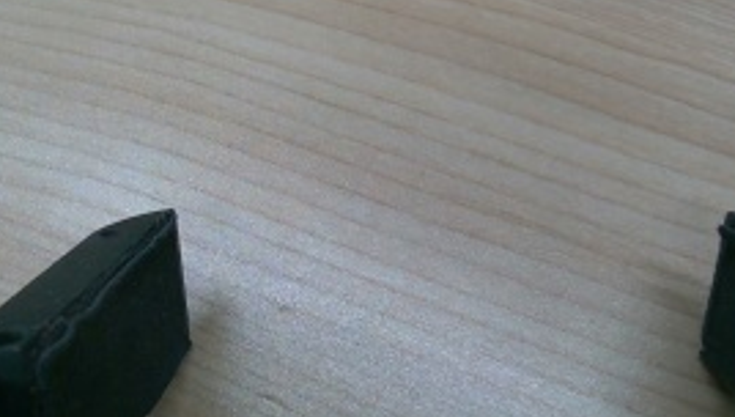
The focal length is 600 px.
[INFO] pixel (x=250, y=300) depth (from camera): 0.107 m
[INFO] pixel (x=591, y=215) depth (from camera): 0.111 m
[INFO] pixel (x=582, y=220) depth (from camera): 0.111 m
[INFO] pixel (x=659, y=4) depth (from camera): 0.131 m
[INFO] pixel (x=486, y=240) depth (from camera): 0.110 m
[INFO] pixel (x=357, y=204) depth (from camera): 0.114 m
